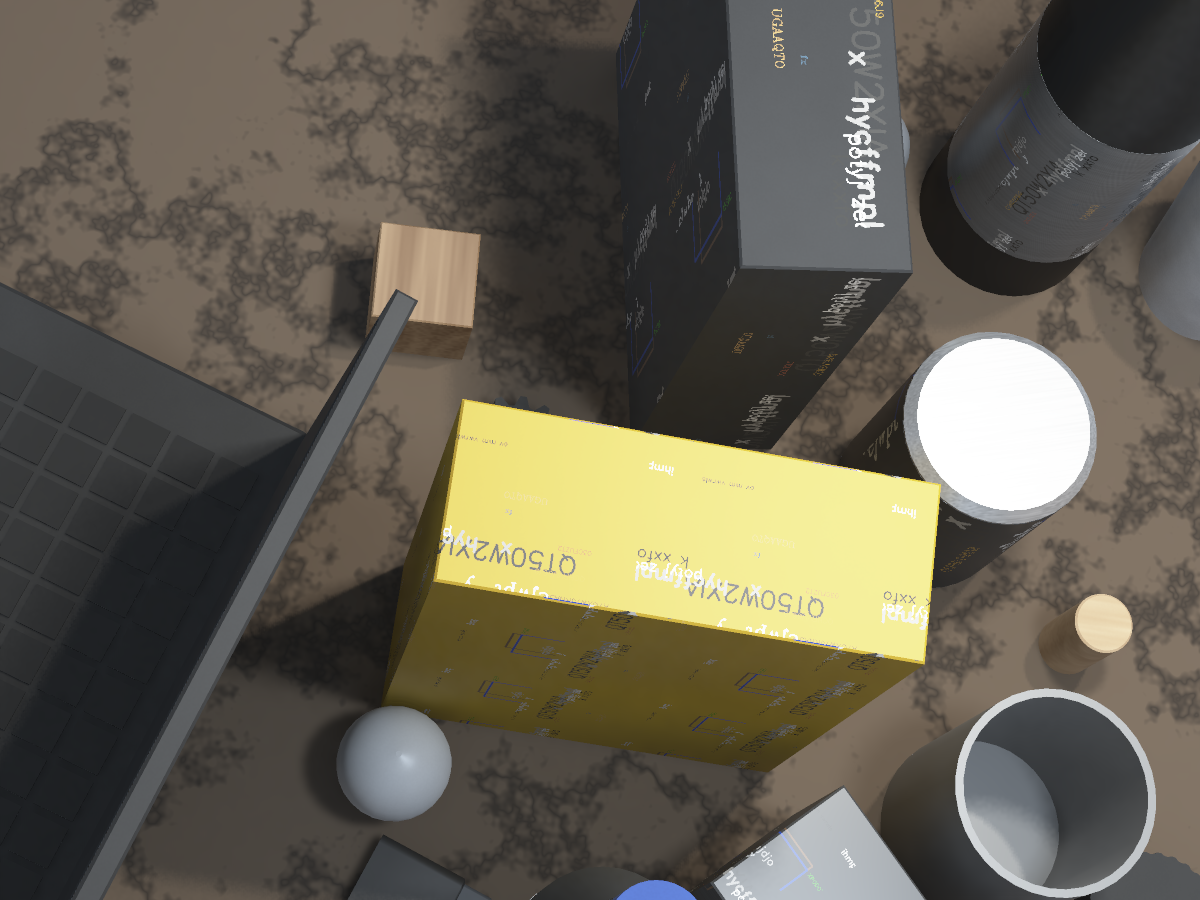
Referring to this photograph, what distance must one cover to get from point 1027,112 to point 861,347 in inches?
5.57

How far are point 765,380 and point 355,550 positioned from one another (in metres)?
0.177

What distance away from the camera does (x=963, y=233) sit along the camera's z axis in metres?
0.985

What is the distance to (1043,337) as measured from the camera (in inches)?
39.84

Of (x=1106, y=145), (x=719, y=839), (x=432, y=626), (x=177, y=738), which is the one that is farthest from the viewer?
(x=719, y=839)

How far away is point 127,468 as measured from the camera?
36.15 inches

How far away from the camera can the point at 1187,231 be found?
3.142 ft

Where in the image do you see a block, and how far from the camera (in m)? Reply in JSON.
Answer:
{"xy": [430, 280], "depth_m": 0.932}

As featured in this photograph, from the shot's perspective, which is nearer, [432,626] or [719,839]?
[432,626]

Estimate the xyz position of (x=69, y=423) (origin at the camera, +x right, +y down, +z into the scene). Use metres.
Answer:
(-0.204, -0.010, 0.921)

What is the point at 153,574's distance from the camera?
90.9cm

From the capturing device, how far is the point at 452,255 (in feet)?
3.073

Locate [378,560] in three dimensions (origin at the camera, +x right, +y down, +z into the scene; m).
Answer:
(-0.087, 0.043, 0.937)

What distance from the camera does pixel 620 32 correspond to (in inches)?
40.18

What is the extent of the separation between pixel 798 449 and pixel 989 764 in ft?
0.485

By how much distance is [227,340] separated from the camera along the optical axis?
95.3cm

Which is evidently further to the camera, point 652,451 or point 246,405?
point 246,405

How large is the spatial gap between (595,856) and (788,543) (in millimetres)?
226

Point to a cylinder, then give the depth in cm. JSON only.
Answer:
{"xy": [1085, 634], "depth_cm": 93.0}
